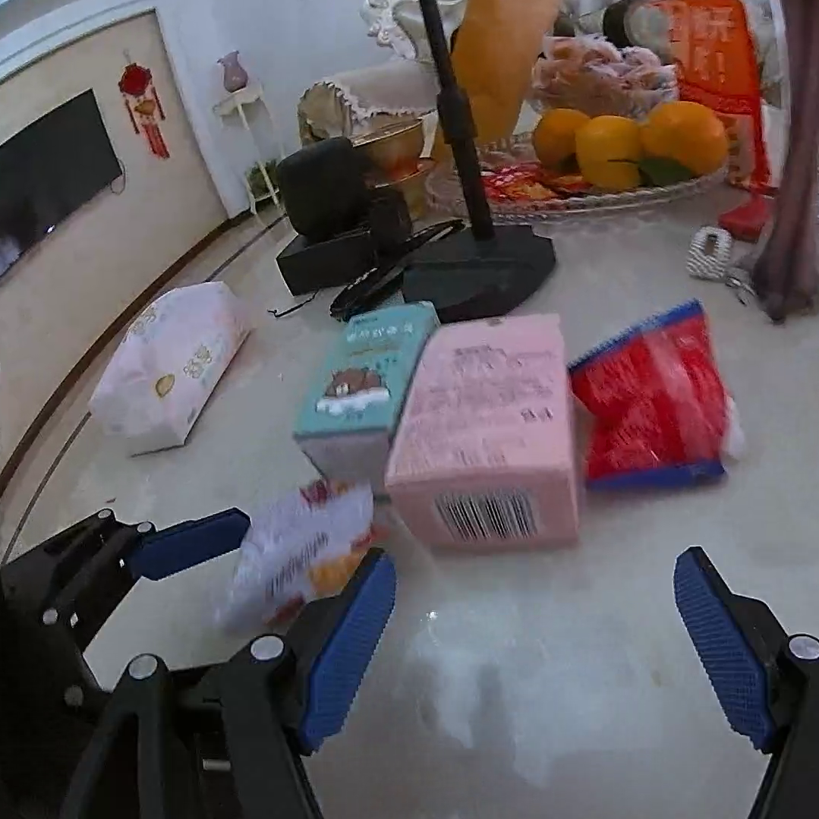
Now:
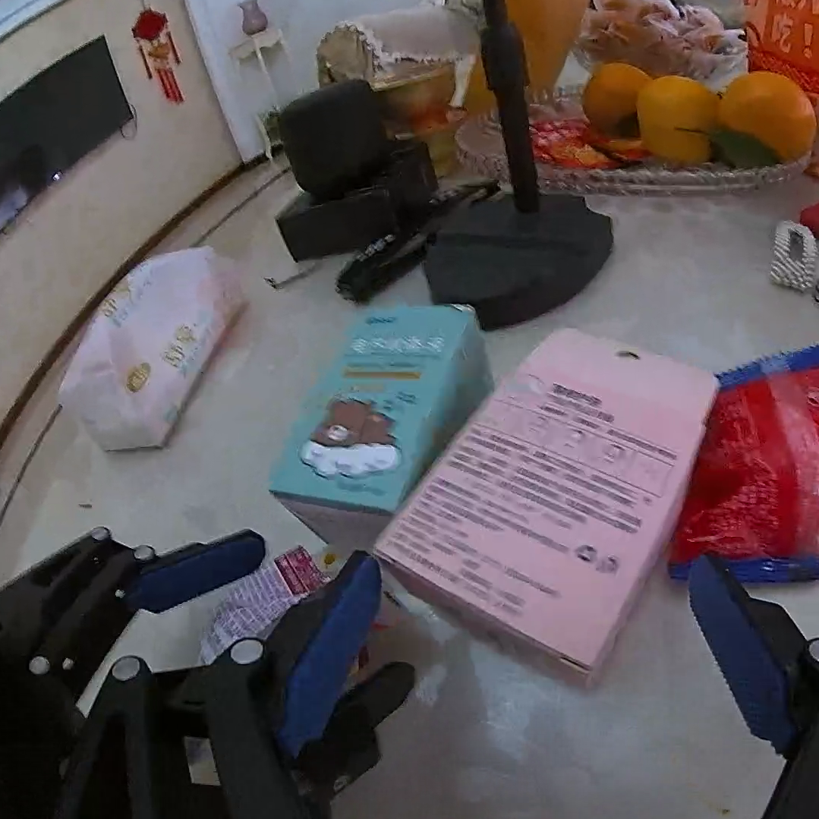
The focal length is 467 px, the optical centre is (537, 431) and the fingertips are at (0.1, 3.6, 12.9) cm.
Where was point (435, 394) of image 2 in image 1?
[410, 357]
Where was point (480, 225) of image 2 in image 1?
[446, 254]
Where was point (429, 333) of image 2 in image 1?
[402, 321]
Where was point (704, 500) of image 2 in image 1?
[606, 428]
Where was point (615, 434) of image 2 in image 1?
[527, 375]
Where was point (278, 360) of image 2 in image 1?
[282, 371]
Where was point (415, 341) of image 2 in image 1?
[393, 328]
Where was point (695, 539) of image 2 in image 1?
[601, 455]
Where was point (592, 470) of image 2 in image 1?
[513, 401]
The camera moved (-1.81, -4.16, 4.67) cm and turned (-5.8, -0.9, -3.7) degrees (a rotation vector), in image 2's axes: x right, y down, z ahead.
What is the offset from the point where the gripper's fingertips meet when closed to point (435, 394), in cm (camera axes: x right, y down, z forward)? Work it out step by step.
Same point in image 1: (410, 357)
Lens distortion: small
Without the rotation = (410, 357) rotated by (5.8, 0.9, 3.7) degrees = (422, 300)
Parallax in y = 300 - 394 = -94 px
Pixels from centre = 300 - 431 = -131 px
Depth = (focal length * move down - pixels from centre * move ahead) / parallax = (467 * (-4.16) - (-131) * 4.67) / (-94) = (-1942.72 - (-611.77)) / (-94) = -1330.95 / (-94) = 14.2 cm
Right of the camera = (x - centre x) * depth / focal length = (435 - 537) * 14.2 / 467 = -3.1 cm
Down from the camera = (y - centre y) * depth / focal length = (394 - 431) * 14.2 / 467 = -1.1 cm
From the fingertips = (right, down, depth) - fingertips = (-3.1, -1.1, 14.2) - (0.1, 3.6, 12.9) = (-3.2, -4.7, 1.3) cm
Would closing now pinch that exact spot? no
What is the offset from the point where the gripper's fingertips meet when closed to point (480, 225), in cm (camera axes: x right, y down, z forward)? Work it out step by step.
Same point in image 1: (446, 254)
Lens distortion: small
Without the rotation = (446, 254) rotated by (5.8, 0.9, 3.7) degrees = (463, 193)
Parallax in y = 193 - 225 = -32 px
Pixels from centre = 193 - 431 = -238 px
Depth = (focal length * move down - pixels from centre * move ahead) / parallax = (467 * (-4.16) - (-238) * 4.67) / (-32) = (-1942.72 - (-1111.46)) / (-32) = -831.26 / (-32) = 26.0 cm
Right of the camera ~ -3.4 cm
Down from the camera ~ -12.4 cm
From the fingertips = (right, down, depth) - fingertips = (-3.4, -12.4, 26.0) - (0.1, 3.6, 12.9) = (-3.5, -16.0, 13.1) cm
Would closing now pinch that exact spot? no
